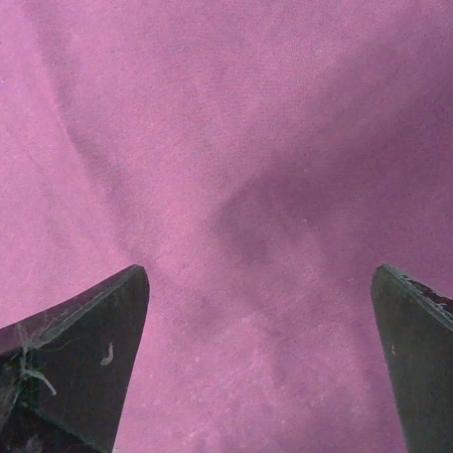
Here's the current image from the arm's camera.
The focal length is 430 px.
The cloth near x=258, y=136 lies ahead of the gripper tips, along the gripper axis, by 2.6 inches.
